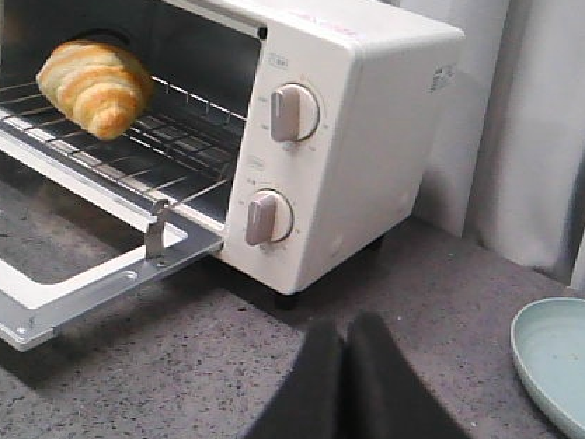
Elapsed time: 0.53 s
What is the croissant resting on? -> The croissant is resting on the wire rack of the toaster oven.
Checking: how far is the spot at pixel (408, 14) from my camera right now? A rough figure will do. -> 22 inches
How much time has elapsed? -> The elapsed time is 0.53 s.
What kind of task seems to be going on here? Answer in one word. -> Toasting
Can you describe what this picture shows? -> A white toaster oven with its door open and a croissant on its rack stands on a dark speckled counter, with part of a pale bluish-green dish to the right and dark gripper fingers at the bottom.
